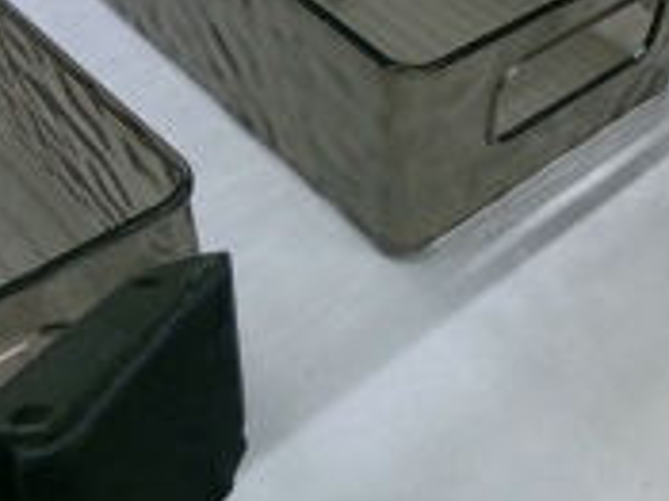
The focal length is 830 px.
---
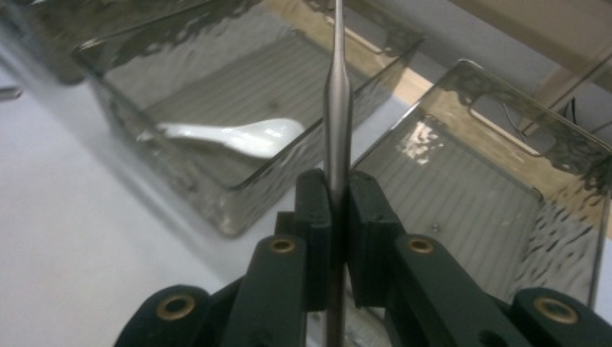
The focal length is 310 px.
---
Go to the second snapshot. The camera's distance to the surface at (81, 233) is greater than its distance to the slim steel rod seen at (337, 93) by 12.7 centimetres.
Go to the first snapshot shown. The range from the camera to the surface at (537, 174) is 28.5 centimetres.
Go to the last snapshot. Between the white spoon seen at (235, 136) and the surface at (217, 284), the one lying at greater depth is the white spoon seen at (235, 136).
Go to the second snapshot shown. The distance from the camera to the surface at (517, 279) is 25.9 centimetres.
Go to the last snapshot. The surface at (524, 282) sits 24.6 centimetres from the camera.
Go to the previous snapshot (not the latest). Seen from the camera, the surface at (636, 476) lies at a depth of 21.4 centimetres.
